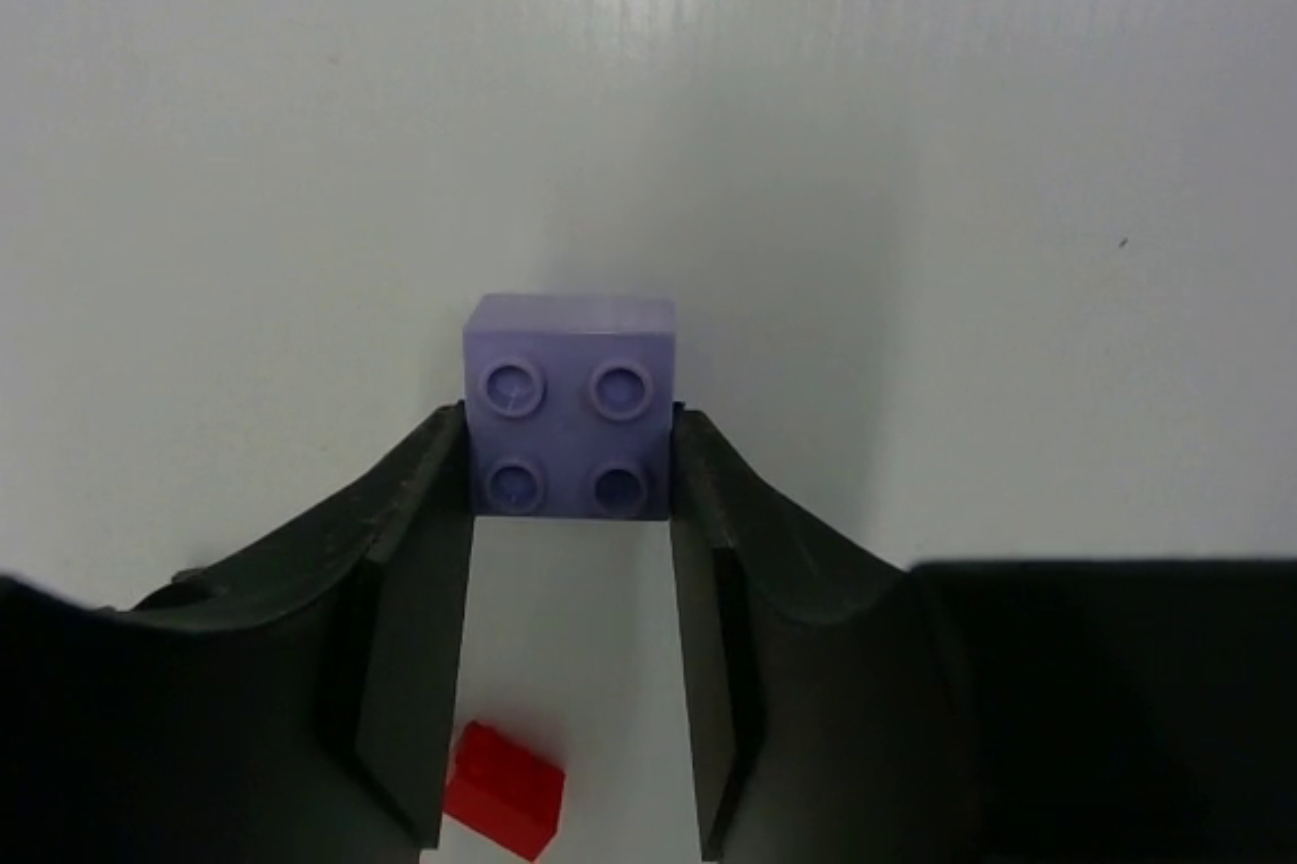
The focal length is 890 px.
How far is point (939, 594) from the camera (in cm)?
3.7
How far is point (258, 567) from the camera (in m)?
0.082
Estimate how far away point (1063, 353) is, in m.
0.156
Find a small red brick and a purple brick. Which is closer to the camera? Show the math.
Small red brick: pixel (504, 790), depth ≈ 17.5 cm
Purple brick: pixel (571, 407), depth ≈ 13.1 cm
Compare the depths: 13.1 < 17.5
Answer: purple brick
